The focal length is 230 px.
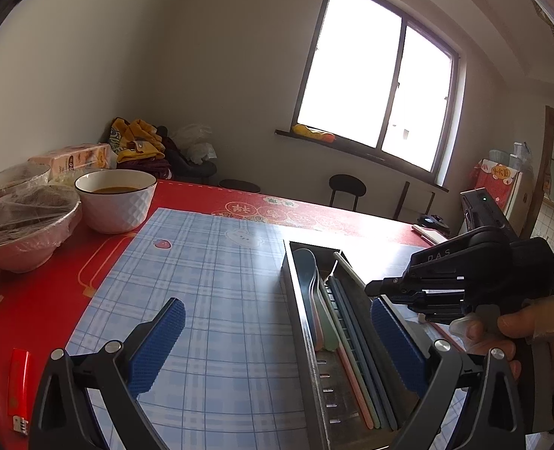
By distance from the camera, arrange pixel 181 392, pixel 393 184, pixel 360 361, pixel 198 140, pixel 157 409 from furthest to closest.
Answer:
pixel 393 184, pixel 198 140, pixel 360 361, pixel 181 392, pixel 157 409

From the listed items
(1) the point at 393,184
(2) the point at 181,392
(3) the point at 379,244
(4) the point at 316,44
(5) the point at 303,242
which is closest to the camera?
(2) the point at 181,392

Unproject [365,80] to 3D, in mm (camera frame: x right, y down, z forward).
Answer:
(626, -1028, 1319)

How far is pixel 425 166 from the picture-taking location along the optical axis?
65.69 inches

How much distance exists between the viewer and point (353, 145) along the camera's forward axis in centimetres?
145.9

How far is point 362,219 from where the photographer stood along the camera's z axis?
2.199ft

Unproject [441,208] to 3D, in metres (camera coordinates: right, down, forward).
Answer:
(1.457, -0.161, 1.670)

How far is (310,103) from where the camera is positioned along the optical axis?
1.344 meters

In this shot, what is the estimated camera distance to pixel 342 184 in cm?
136.5

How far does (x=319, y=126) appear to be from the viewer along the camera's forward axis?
1.416m

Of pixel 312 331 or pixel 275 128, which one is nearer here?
pixel 312 331

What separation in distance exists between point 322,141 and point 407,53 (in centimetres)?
117.3

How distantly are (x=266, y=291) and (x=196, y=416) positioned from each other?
174 mm

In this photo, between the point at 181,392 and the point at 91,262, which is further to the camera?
the point at 91,262

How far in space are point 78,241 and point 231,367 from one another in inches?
11.23

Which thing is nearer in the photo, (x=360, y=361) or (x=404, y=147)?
(x=360, y=361)

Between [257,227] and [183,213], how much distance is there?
0.147 metres

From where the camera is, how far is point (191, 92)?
3.552 ft

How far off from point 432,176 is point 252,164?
1.564 meters

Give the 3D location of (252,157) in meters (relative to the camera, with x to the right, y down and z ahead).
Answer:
(-0.141, -0.391, 1.287)

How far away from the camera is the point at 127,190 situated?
35.3cm

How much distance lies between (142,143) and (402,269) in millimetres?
909

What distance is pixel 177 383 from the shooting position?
13.5 cm
